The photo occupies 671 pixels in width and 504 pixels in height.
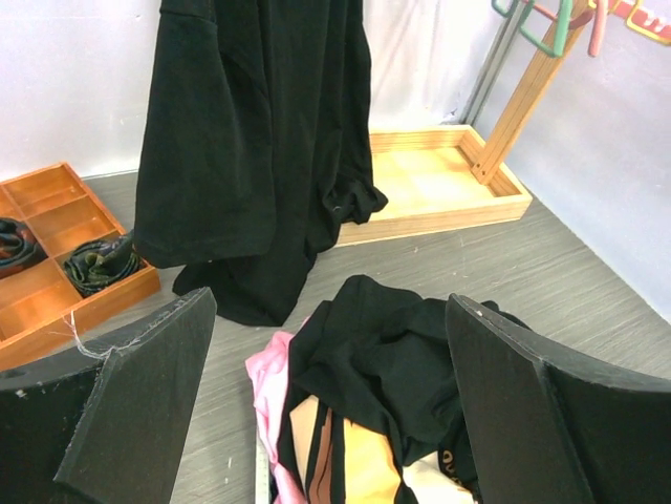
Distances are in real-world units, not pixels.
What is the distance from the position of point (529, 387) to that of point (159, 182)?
0.989 ft

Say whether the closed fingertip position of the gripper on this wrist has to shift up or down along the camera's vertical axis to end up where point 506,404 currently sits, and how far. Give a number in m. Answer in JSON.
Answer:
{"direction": "down", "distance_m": 0.019}

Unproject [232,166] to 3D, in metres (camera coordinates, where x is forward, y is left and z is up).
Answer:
(0.350, 0.088, 0.075)

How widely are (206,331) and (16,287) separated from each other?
0.48 m

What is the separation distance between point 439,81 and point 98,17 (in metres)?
0.65

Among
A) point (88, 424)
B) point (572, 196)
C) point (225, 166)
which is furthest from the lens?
point (572, 196)

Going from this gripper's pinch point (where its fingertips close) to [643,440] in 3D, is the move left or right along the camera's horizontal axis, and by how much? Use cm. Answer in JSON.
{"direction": "right", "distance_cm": 4.5}

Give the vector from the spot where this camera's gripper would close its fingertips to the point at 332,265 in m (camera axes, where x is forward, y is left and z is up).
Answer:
(0.478, 0.002, 0.000)

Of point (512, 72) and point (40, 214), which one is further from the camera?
point (512, 72)

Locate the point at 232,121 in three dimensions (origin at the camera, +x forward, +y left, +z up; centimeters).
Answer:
(32.5, 8.2, 10.5)

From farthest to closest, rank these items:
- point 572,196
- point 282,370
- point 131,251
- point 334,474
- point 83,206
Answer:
point 572,196
point 83,206
point 131,251
point 282,370
point 334,474

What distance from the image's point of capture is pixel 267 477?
13.85 inches

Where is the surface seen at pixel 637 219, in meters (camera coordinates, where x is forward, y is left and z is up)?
(0.727, -0.542, 0.061)

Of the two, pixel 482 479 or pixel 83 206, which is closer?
pixel 482 479

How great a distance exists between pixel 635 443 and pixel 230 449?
44.9 cm

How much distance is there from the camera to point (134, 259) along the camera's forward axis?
20.44 inches

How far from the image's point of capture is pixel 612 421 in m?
0.06

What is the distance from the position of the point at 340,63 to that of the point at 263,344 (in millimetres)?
375

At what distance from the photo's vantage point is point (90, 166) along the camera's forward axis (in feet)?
2.21

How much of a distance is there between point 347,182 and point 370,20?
325 mm

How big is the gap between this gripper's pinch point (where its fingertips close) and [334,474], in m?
0.19

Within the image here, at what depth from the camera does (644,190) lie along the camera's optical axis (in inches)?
27.87

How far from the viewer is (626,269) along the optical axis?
0.76 metres

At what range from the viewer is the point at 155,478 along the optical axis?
102 mm

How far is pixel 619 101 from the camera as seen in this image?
0.71 meters

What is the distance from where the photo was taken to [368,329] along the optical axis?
366 millimetres

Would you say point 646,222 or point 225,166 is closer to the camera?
point 225,166
